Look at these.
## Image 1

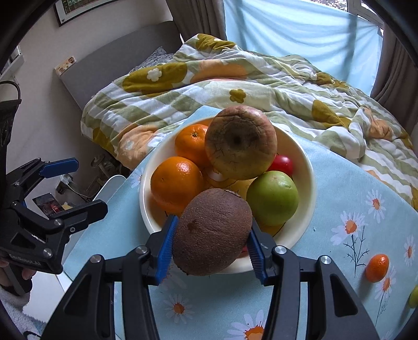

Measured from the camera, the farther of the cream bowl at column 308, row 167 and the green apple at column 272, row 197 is the cream bowl.
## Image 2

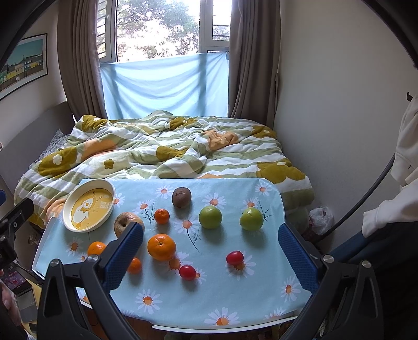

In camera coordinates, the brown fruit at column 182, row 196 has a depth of 40 cm.
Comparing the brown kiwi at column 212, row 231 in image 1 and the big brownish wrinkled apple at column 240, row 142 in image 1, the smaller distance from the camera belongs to the brown kiwi.
